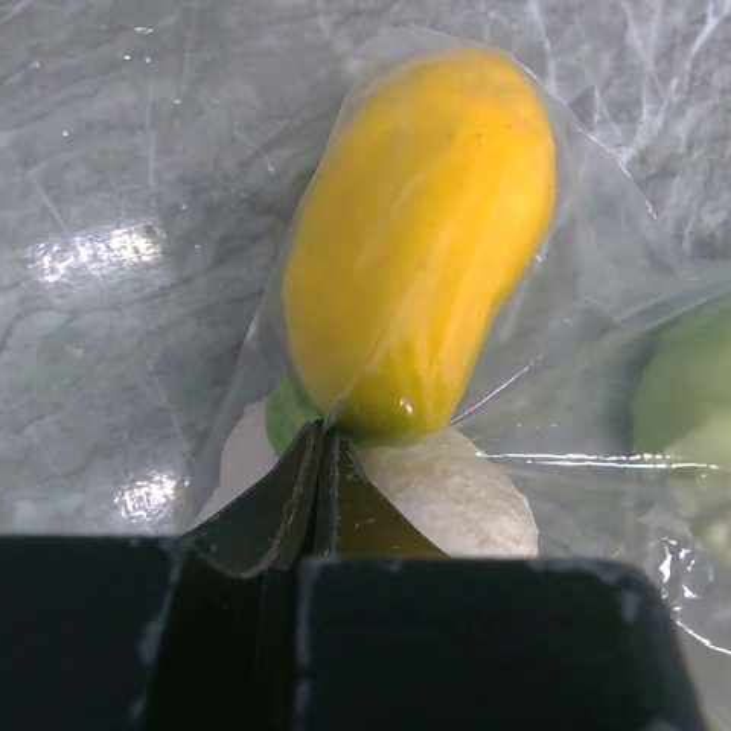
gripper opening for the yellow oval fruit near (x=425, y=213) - 57mm
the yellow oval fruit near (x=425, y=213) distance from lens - 138mm
